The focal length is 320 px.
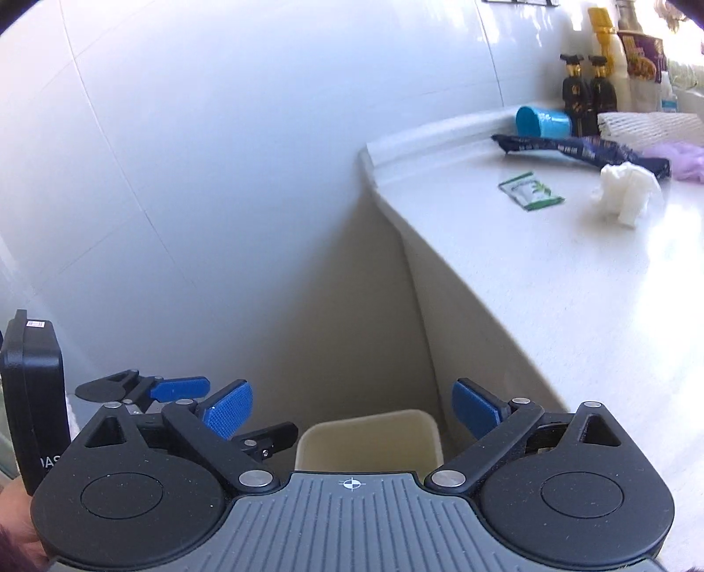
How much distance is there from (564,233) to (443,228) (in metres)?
0.117

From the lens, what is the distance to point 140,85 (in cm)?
28.9

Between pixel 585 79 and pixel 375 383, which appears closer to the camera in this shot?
pixel 585 79

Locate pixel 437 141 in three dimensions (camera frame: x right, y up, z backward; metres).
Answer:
(0.114, 0.231, -0.422)

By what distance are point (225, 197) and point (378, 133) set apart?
0.751ft

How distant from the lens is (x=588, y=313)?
0.571 feet

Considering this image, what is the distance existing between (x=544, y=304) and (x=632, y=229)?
14.2 centimetres

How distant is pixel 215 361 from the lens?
0.566 m

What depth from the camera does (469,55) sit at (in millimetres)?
362

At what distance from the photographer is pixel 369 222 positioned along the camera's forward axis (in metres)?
0.487

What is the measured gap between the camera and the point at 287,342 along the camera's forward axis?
22.76 inches

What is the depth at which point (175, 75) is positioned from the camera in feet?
0.979

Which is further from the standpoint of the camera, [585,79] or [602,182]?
[585,79]

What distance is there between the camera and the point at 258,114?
363 mm

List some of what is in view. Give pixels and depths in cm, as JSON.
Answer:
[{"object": "tipped blue cup", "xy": [544, 121], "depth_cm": 37.5}, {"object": "soft wadded tissue", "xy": [627, 194], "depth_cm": 20.2}, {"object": "crinkled wrapper", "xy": [581, 150], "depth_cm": 31.1}, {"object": "green-and-white sachet", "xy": [530, 192], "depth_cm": 30.8}]

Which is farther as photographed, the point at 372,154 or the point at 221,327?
the point at 221,327

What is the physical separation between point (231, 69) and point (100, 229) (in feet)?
0.993

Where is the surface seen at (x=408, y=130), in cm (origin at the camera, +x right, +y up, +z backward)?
(7.2, 24.3, -41.7)
